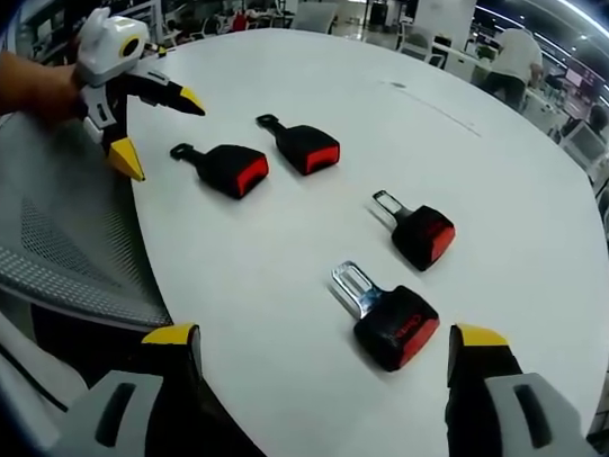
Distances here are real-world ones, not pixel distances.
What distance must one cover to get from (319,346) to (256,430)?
0.077 meters

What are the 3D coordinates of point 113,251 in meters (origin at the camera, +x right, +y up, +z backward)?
(-0.199, -0.023, -0.188)

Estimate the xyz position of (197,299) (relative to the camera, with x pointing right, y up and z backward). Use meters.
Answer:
(-0.085, -0.056, -0.170)

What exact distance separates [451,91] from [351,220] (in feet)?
2.567

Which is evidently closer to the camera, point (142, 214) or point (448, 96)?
point (142, 214)

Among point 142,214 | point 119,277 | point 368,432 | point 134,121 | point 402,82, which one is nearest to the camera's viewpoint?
point 368,432

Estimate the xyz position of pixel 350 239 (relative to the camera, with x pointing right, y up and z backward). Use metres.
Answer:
(0.042, -0.010, -0.217)

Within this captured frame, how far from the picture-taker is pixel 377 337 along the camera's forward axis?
14.1 cm

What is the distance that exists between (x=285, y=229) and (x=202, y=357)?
13.3 cm

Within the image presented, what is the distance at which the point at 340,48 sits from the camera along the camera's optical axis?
2.500 ft

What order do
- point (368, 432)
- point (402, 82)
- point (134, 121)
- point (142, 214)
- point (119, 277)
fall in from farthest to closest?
point (402, 82)
point (134, 121)
point (142, 214)
point (119, 277)
point (368, 432)

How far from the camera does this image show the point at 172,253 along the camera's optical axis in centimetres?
19.5

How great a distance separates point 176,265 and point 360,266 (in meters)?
0.162

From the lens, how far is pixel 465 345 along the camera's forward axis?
0.249 ft

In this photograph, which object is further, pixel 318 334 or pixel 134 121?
pixel 134 121

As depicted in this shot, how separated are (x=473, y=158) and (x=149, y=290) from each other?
0.524 metres

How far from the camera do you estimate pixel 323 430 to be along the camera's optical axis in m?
0.114

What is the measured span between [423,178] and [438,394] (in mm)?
259

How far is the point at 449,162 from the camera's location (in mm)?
327

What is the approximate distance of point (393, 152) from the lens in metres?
0.322

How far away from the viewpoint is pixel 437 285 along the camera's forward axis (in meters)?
0.188

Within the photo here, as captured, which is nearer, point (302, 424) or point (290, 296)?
point (302, 424)

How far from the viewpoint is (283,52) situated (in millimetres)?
658
